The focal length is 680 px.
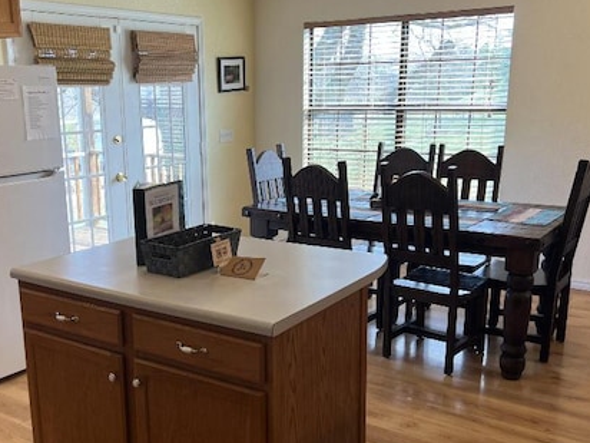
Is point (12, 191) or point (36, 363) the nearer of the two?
point (36, 363)

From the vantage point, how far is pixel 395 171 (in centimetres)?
474

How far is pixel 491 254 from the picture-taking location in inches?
133

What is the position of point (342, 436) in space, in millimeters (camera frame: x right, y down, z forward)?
(157, 705, 2205)

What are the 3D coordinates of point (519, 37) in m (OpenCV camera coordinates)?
(1.56, -1.28, 4.93)

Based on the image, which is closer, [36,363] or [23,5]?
[36,363]

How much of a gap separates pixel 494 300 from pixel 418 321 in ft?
1.46

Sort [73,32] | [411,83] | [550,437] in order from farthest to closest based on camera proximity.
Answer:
[411,83] > [73,32] > [550,437]

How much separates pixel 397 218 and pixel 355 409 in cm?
136

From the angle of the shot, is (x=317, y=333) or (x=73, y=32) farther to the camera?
(x=73, y=32)

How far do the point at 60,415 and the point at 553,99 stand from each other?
156 inches

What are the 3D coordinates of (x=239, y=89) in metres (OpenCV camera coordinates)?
(-0.49, -1.15, 5.97)

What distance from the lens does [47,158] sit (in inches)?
135

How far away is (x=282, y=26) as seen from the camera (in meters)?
5.91

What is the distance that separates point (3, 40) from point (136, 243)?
2.34m

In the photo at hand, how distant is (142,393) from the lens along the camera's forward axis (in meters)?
2.03

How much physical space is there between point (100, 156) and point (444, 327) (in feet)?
8.40

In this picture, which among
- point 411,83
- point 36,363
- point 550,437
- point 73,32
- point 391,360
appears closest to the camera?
point 36,363

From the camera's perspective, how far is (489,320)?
13.4 ft

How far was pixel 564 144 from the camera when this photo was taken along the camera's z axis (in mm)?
4897

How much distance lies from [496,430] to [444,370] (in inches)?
24.2

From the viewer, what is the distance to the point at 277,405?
1815 millimetres

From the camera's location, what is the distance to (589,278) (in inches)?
195
